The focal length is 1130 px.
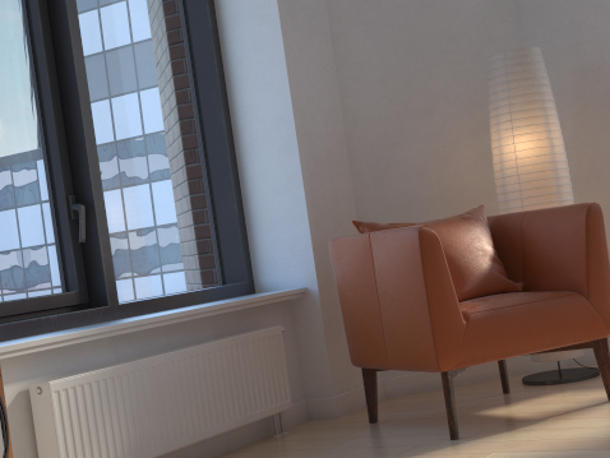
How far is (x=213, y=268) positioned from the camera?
522 cm

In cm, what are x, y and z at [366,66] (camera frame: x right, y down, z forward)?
(30, -79, 552)

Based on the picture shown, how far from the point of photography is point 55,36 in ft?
14.7

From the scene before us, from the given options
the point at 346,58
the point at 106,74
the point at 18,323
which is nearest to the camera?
the point at 18,323

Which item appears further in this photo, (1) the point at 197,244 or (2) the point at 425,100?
(2) the point at 425,100

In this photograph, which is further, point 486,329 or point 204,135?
point 204,135

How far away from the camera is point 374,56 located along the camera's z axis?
18.2ft

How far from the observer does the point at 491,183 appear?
5.64 metres

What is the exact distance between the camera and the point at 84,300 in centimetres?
441

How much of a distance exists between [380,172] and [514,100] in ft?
2.47

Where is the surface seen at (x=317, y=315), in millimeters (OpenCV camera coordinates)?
(55, 391, 5094)

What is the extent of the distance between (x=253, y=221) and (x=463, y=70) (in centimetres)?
134

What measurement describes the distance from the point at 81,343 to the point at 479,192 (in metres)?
2.40

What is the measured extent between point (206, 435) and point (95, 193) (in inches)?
40.7

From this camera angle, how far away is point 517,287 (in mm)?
4593

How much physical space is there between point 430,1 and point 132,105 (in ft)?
5.45

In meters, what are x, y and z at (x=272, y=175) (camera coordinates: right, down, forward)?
(-0.15, -0.24, 5.18)

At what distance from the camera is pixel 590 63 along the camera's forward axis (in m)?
5.54

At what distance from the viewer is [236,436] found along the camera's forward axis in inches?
183

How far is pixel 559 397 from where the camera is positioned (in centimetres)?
474

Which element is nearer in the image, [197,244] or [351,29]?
[197,244]

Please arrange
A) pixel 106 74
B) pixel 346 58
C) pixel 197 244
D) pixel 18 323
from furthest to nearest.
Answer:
pixel 346 58 → pixel 197 244 → pixel 106 74 → pixel 18 323

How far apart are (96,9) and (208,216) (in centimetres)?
107
